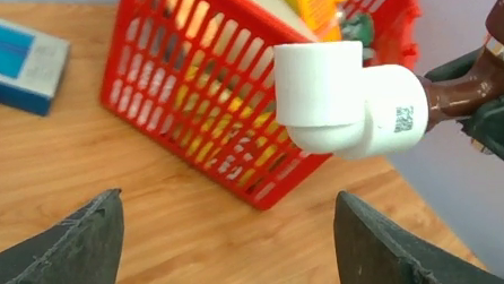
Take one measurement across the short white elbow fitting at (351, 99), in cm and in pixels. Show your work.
True size: about 4.6 cm
Opposite edges: (348, 40), (354, 158)
Size in pixels = sqrt((354 - 348)^2 + (158 - 40)^2) = 118 px
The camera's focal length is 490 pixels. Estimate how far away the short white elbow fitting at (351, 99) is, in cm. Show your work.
Depth = focal length * true size / size in pixels = 490 * 4.6 / 118 = 19.1 cm
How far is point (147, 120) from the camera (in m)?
0.588
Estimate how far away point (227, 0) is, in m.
0.442
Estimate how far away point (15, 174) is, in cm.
49.0
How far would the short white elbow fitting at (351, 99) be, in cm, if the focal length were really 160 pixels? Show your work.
Depth = focal length * true size / size in pixels = 160 * 4.6 / 118 = 6.2 cm
